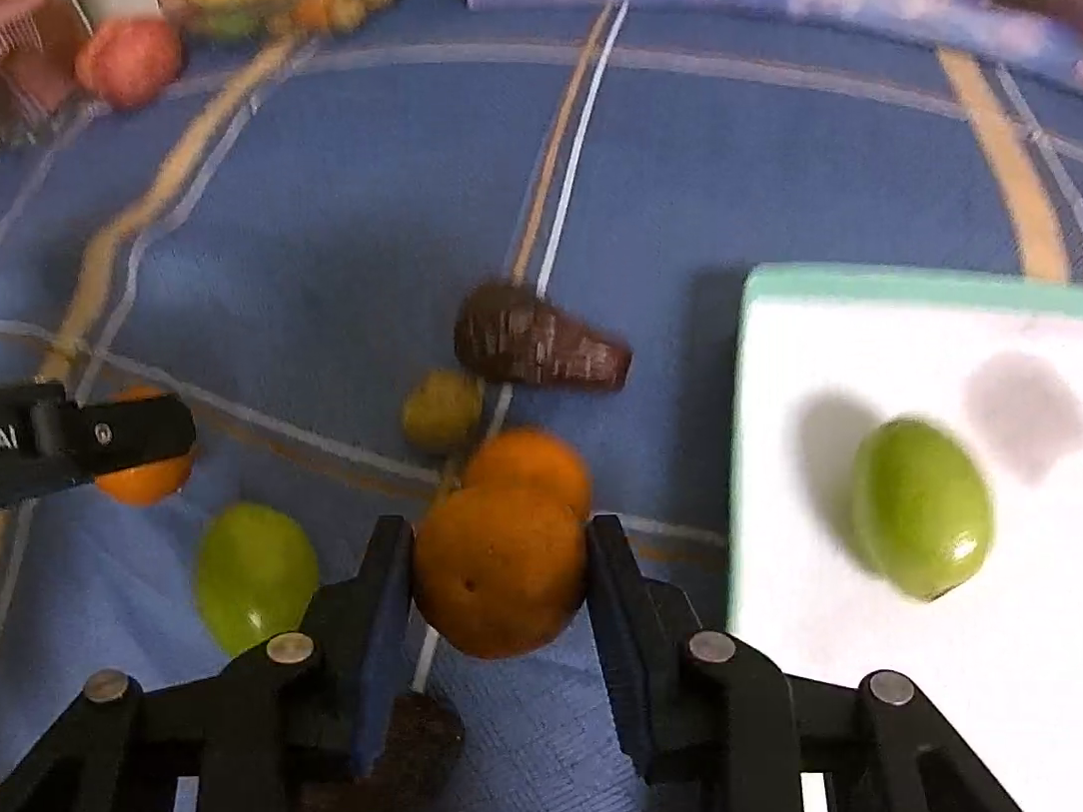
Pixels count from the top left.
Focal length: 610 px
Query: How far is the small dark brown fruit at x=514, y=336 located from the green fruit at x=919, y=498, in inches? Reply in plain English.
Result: From the small dark brown fruit at x=514, y=336 to the green fruit at x=919, y=498 it is 4.6 inches.
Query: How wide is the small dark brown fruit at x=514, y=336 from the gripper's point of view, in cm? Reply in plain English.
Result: The width across the small dark brown fruit at x=514, y=336 works out to 2.4 centimeters.
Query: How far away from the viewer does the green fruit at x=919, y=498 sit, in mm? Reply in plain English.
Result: In camera coordinates, the green fruit at x=919, y=498 has a depth of 116 millimeters.
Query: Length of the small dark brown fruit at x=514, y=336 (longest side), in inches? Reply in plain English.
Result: The real-world length of the small dark brown fruit at x=514, y=336 comes to approximately 2.1 inches.
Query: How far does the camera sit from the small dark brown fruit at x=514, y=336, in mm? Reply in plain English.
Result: Relative to the camera, the small dark brown fruit at x=514, y=336 sits at a depth of 174 millimeters.
